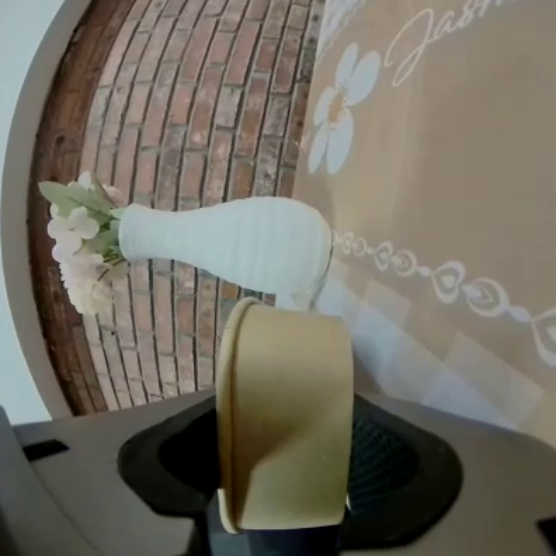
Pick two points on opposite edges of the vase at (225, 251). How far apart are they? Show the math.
Physical size ≈ 7.7 cm
Endpoints: (225, 202), (225, 280)
Size in the image = 280 - 202 = 78 px
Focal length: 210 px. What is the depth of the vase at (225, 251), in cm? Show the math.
Depth = focal length × physical size / size in the image = 210 × 7.7 / 78 = 20.7 cm
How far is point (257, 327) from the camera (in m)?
0.082
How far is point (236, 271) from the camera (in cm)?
20.7
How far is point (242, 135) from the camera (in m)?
0.457
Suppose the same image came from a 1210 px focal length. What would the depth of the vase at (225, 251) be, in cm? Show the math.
Depth = focal length × physical size / size in the image = 1210 × 7.7 / 78 = 119.4 cm
